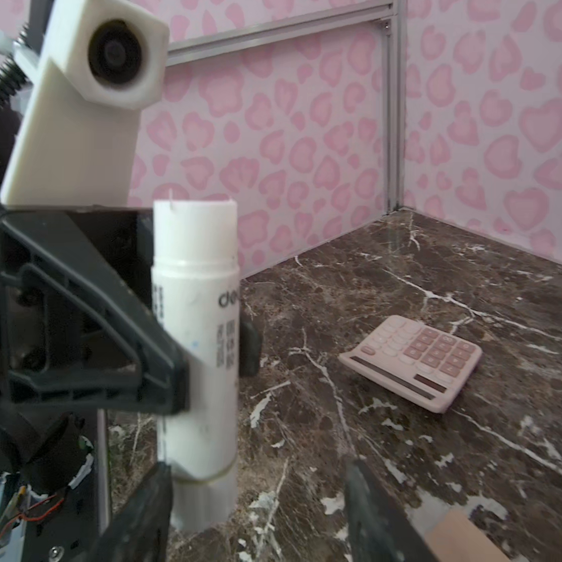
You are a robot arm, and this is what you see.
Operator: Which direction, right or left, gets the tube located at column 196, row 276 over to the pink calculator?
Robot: Right
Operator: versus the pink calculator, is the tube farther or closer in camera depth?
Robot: Closer
